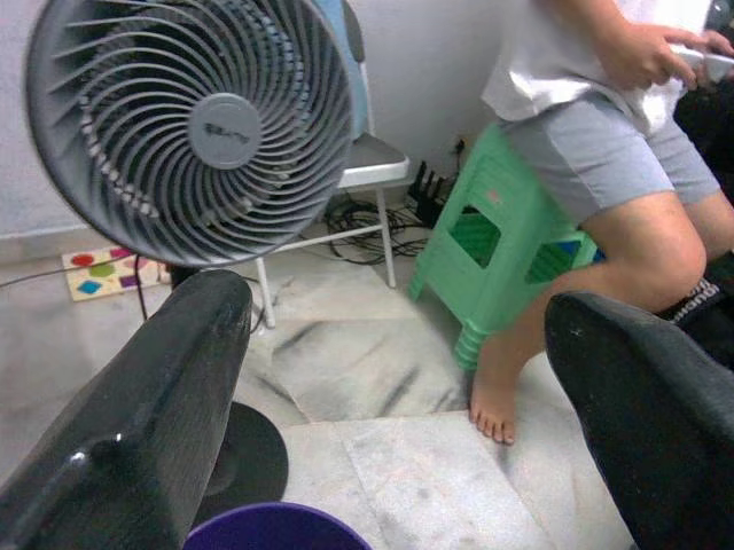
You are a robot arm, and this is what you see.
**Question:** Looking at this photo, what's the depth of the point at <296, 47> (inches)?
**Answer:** 15.6in from the camera.

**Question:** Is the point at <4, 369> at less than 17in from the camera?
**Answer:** nope

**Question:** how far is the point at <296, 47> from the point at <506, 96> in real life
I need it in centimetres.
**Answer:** Straight line: 57.1cm.

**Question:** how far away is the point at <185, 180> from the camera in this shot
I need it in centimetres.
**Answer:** I'd estimate 39.7cm.

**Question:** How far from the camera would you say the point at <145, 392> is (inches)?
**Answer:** It's about 2.4in away.

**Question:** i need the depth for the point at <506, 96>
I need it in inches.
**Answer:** It's 33.6in away.

